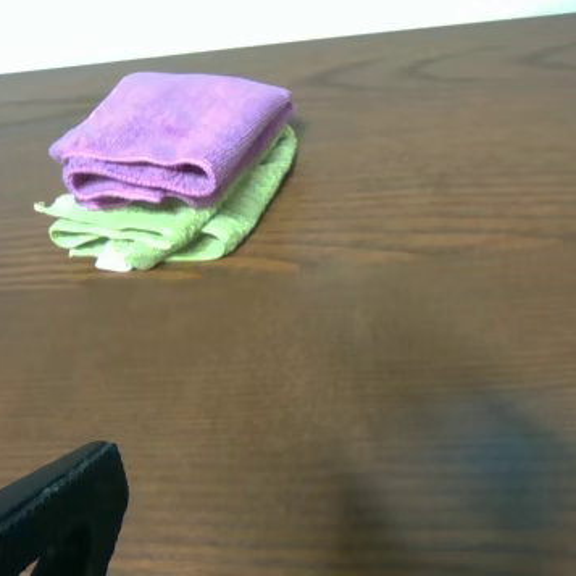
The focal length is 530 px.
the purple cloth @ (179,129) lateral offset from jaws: Left by 10.7 cm.
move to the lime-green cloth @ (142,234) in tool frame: Left by 12.9 cm / down by 3.7 cm / forward by 22.2 cm.
